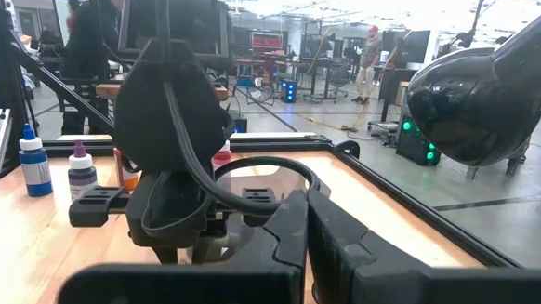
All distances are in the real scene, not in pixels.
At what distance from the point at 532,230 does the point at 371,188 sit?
2.145 meters

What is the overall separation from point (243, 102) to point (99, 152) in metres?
3.826

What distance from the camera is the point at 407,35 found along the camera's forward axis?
3.740 meters

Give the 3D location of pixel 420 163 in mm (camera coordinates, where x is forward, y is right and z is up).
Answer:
(3103, 1569, -117)

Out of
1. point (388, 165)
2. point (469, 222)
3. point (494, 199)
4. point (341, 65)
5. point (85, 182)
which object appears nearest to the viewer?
point (85, 182)

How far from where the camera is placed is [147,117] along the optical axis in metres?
0.191

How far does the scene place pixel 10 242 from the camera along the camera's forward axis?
396 mm

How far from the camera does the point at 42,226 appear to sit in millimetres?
434

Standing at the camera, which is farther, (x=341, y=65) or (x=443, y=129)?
(x=341, y=65)

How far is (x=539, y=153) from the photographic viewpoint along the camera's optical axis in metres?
3.692

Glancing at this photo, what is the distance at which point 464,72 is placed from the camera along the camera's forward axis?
29.2 cm

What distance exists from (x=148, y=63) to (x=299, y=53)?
4694mm

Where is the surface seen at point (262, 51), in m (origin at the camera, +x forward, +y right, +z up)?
(4.526, -0.116, 1.500)

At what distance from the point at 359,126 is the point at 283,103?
1243 mm

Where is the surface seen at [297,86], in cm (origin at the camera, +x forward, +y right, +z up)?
(480.9, 43.9, 103.5)

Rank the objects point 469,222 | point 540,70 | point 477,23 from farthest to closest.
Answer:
point 477,23 > point 469,222 > point 540,70

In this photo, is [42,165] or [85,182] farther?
[42,165]

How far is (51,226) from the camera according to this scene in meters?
0.436

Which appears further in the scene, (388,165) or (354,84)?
(354,84)

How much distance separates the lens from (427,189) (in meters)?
2.556

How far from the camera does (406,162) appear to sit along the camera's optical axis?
3211mm

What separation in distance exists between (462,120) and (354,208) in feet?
0.913

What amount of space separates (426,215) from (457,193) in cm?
241.1
